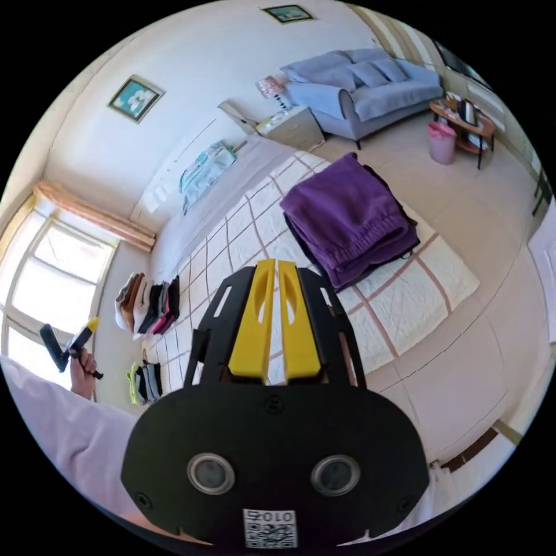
### At what distance from the camera does the spot at pixel 233,180 appear?
The depth is 115.8 centimetres.

### Could you estimate how far the spot at pixel 161,343 is from the camera?
Approximately 95.0 centimetres.

### distance camera the spot at pixel 157,230
Close to 206.3 centimetres.

### How far does the spot at pixel 298,206 lie from the point of view of this shot?
Around 44.6 centimetres.

### Checking: how far is the spot at pixel 193,158 from my camera right now?
It's about 156.7 centimetres away.

### So how far is the spot at pixel 157,230 from the spot at pixel 414,323?
roughly 300.0 centimetres

